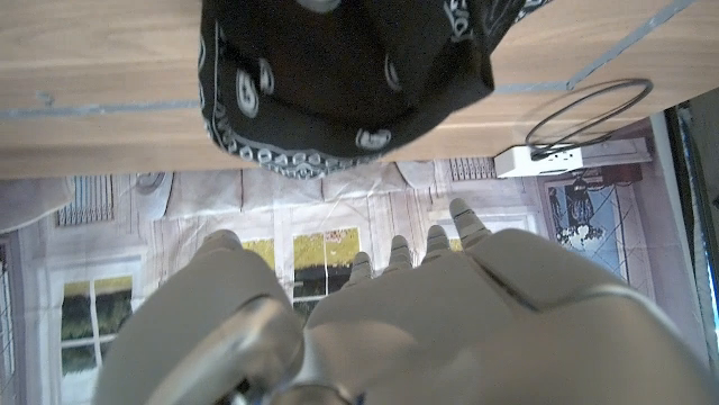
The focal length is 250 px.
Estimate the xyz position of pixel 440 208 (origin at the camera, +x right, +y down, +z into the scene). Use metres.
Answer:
(0.192, 0.000, 0.553)

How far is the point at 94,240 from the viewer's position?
589 millimetres

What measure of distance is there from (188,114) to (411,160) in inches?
17.09

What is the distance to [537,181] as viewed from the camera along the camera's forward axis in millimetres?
587

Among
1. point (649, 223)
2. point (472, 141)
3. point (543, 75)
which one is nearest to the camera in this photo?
point (543, 75)

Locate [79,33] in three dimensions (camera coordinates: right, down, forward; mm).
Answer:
(-226, -132, 205)

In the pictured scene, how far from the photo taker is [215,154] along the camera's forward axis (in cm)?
48.6

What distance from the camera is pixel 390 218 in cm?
54.3

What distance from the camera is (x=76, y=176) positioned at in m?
0.57

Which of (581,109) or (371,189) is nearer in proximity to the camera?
(581,109)

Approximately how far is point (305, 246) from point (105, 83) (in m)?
0.38

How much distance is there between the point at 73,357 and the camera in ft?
1.87

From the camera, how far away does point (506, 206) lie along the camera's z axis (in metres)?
0.57

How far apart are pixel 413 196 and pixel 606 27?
0.37 metres

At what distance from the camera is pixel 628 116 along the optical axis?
408 millimetres

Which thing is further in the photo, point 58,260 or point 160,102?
point 58,260

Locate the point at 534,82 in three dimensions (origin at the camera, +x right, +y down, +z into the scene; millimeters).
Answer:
(219, -141, 304)

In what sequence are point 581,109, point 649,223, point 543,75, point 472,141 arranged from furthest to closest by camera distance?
1. point 649,223
2. point 472,141
3. point 581,109
4. point 543,75

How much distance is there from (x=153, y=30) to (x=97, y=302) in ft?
2.15

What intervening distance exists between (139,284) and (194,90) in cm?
51.4

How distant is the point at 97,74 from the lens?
25.4 cm

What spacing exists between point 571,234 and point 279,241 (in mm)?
664

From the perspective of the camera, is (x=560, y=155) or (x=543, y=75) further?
(x=560, y=155)
